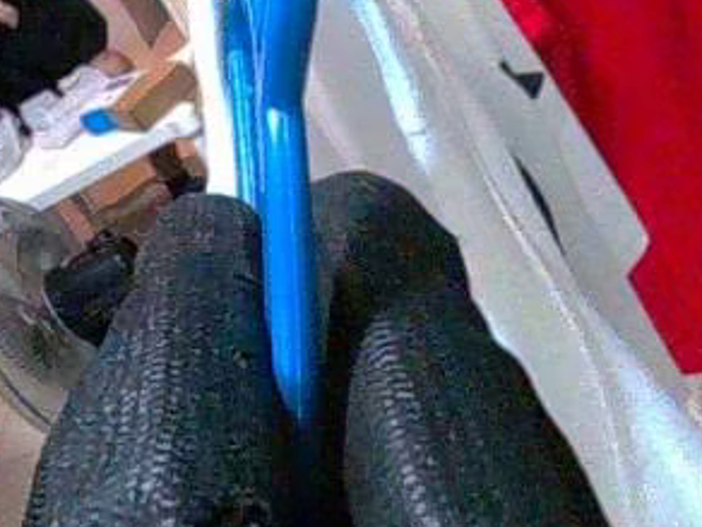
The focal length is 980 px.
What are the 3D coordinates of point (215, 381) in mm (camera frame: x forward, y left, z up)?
(65, 9, -8)

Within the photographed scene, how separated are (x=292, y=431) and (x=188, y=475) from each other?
11 mm

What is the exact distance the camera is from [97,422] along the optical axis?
64mm

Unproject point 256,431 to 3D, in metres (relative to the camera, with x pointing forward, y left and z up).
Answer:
(0.064, 0.006, -0.011)

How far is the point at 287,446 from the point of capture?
0.219 feet

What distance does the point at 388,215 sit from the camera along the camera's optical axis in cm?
8.8

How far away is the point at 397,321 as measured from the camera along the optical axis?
73mm

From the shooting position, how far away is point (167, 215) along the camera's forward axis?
88mm

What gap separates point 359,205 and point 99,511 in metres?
0.039

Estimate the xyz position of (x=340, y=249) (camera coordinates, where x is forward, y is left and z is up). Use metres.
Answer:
(0.082, 0.001, 0.001)

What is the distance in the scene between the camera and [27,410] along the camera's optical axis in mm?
1314

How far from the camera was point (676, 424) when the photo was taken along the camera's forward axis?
0.564 feet

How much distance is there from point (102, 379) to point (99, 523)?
0.011m

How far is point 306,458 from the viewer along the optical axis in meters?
0.069

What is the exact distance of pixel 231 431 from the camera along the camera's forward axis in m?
0.063
